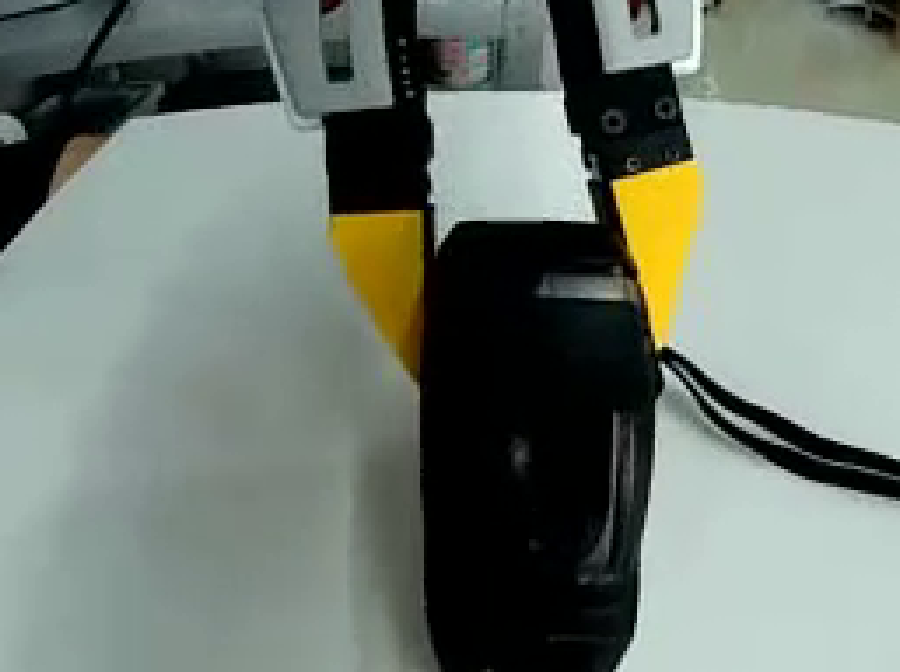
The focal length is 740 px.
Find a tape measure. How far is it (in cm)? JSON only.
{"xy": [541, 467], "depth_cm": 12.7}
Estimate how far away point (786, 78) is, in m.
2.967
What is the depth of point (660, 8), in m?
0.142
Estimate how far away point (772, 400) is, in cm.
23.3
